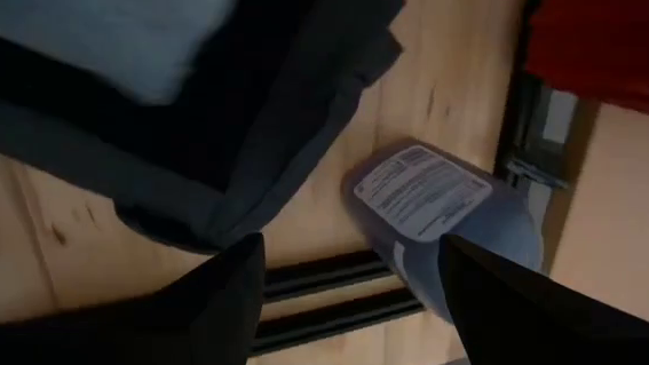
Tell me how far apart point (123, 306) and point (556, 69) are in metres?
0.362

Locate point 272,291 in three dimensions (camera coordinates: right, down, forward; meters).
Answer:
(-0.043, 0.090, 0.309)

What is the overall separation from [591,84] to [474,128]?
11.0 centimetres

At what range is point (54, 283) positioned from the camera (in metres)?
0.259

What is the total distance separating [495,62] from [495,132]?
6.6 cm

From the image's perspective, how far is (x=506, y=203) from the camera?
0.728 ft

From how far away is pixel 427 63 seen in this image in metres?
0.307

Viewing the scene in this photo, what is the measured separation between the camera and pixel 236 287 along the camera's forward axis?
79 millimetres

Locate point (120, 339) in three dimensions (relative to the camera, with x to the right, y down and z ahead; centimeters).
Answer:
(-2.3, 1.8, 4.2)

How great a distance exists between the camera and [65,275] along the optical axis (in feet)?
0.853

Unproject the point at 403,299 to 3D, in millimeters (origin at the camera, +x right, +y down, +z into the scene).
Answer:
(77, 114, 365)

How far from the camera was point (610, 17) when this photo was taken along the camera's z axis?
0.227 metres

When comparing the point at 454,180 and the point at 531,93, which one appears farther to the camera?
the point at 531,93

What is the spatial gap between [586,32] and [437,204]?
14.7 centimetres

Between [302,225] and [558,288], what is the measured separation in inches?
9.98

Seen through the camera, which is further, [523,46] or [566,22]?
[523,46]

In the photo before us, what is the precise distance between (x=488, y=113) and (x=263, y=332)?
0.282 metres

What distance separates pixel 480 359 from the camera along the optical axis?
8.5 centimetres

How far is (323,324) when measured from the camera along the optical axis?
13.34 inches

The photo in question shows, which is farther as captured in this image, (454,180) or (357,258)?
(357,258)

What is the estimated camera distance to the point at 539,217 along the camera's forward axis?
15.35 inches
